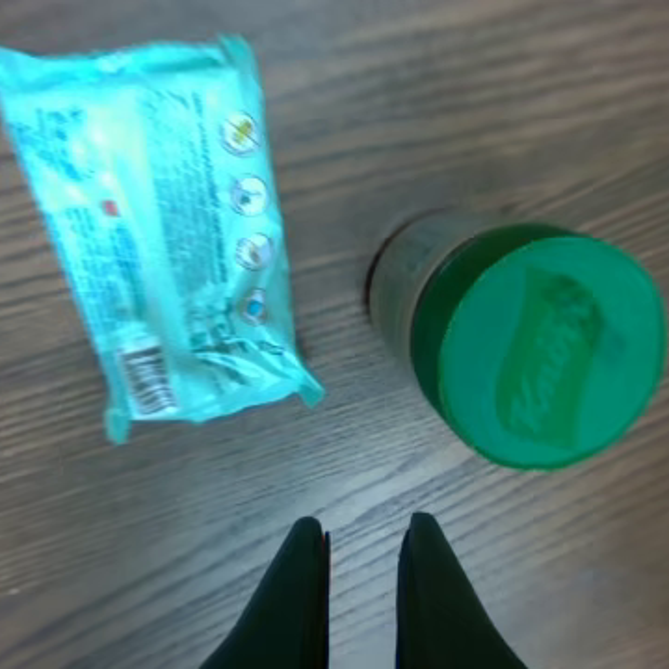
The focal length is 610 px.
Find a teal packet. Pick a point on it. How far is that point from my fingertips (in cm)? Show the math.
Where the fingertips would meet: at (351, 549), depth ≈ 9.5 cm
Teal packet: at (134, 121), depth ≈ 17.4 cm
Ahead = object depth - fingertip depth = 17.4 - 9.5 = 7.9 cm
Right of the fingertips ≈ -6.4 cm
Down from the fingertips ≈ -9.6 cm
Distance = √(ahead² + right² + down²) = √(7.9² + (-6.4)² + (-9.6)²) = 14.0 cm
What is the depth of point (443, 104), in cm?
21.6
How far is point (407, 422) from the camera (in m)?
0.250
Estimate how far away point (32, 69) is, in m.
0.178
